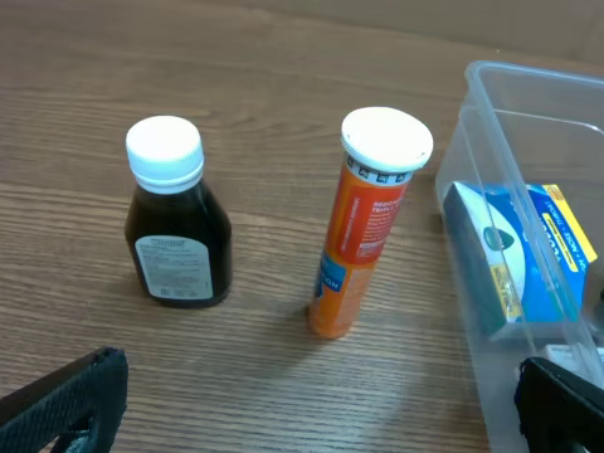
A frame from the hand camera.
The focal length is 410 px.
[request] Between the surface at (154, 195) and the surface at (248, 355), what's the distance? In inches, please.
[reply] Looks like 4.0 inches.
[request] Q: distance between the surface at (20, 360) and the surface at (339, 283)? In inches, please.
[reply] I get 6.6 inches.
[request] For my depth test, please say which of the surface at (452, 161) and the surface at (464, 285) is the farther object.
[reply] Looks like the surface at (452, 161).
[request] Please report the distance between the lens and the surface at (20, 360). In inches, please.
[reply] About 8.4 inches from the camera.
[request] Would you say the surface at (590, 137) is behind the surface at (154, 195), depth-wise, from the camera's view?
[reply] Yes
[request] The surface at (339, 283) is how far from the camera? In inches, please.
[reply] Looks like 7.7 inches.
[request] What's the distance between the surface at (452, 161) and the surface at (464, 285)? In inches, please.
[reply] Around 3.8 inches, point to point.
